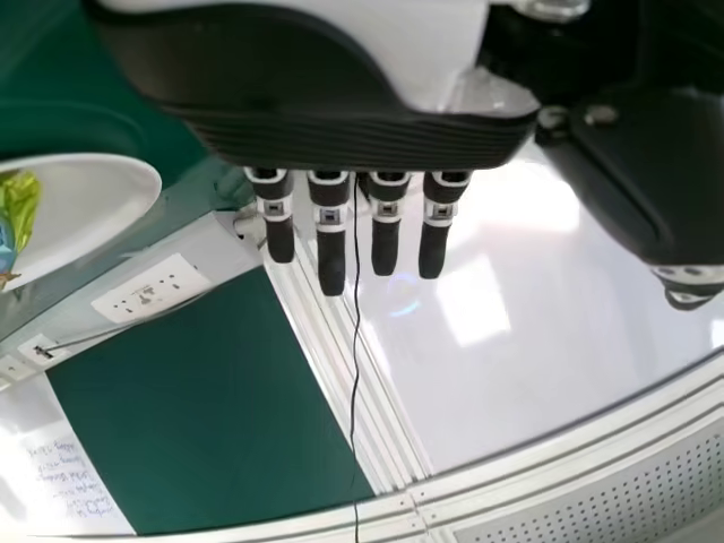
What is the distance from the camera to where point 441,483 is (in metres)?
0.648

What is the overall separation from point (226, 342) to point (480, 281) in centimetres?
38.6

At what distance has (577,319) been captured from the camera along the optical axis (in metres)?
0.596

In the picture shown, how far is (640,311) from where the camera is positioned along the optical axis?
58.5 centimetres

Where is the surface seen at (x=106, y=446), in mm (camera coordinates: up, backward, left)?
(-371, -751, 531)

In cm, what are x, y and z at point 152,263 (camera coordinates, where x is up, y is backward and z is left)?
(-0.4, -56.9, 30.2)

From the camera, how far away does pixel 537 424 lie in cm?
62.5

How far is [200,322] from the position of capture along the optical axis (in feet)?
2.166

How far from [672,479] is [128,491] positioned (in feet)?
3.406

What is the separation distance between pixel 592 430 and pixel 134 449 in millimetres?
809

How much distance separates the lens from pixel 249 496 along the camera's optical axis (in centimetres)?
71.8

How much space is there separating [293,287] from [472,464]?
1.263 feet

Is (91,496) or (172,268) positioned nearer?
(172,268)

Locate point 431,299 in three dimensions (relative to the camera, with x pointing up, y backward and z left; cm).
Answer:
(-5.4, -61.3, -7.9)

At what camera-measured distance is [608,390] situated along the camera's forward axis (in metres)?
0.606

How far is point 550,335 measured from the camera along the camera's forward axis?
0.604m

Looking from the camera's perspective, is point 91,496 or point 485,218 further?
point 91,496

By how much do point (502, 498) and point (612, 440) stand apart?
0.195 meters

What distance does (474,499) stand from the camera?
2.110 feet

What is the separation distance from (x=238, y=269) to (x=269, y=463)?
336 mm
